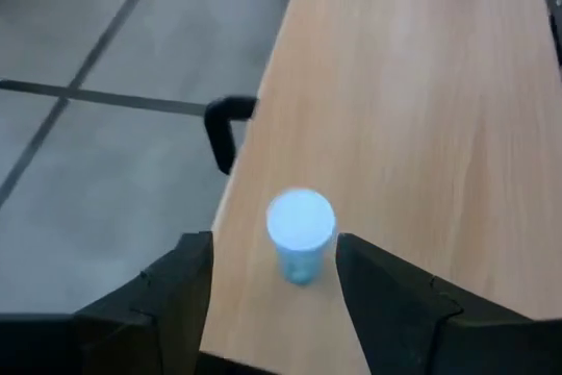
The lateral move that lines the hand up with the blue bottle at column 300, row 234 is 0.3 inches right.
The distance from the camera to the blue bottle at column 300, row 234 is 5.0 inches.
